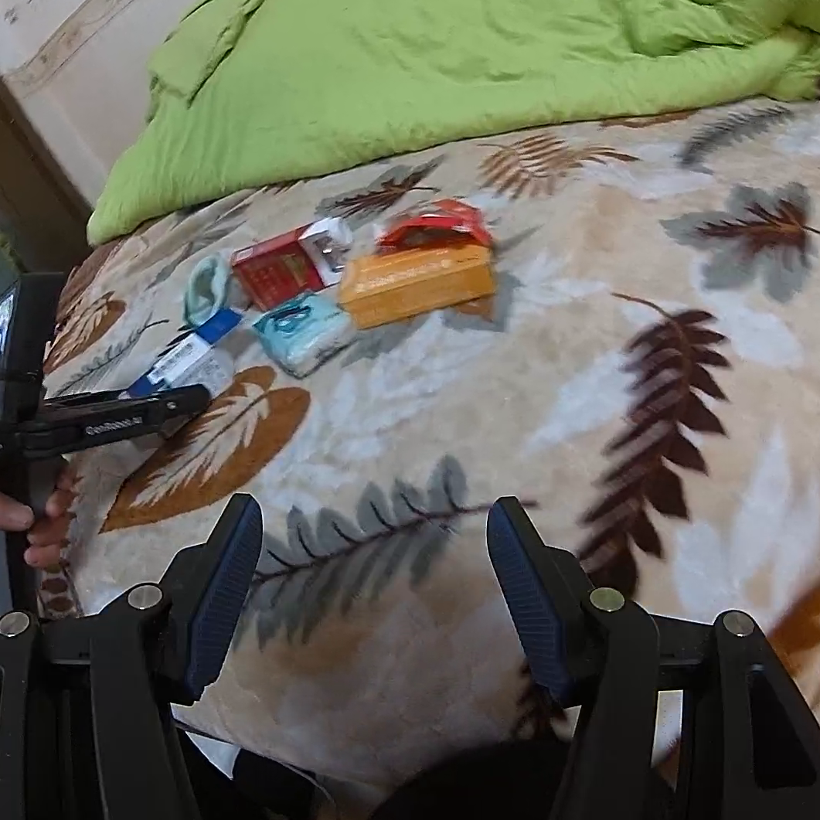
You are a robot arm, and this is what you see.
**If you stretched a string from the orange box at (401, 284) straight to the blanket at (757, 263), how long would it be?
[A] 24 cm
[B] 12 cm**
A

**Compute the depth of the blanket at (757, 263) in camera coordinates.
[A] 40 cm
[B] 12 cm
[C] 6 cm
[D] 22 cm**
D

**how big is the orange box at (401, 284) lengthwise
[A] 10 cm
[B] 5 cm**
A

